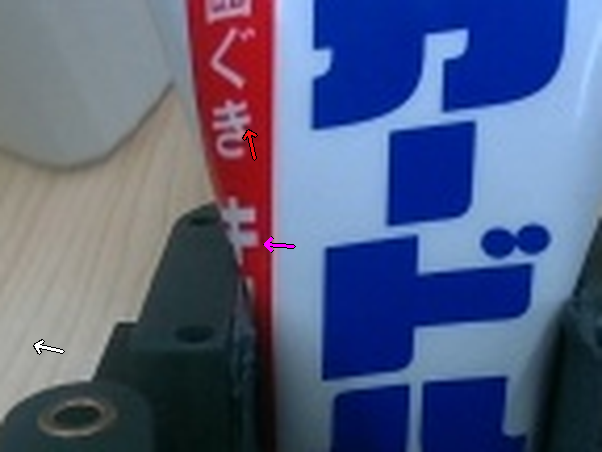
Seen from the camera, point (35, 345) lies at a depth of 237 millimetres.
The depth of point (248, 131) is 83 millimetres.
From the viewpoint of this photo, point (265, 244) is 86 millimetres away.
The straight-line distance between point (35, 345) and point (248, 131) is 172 millimetres.
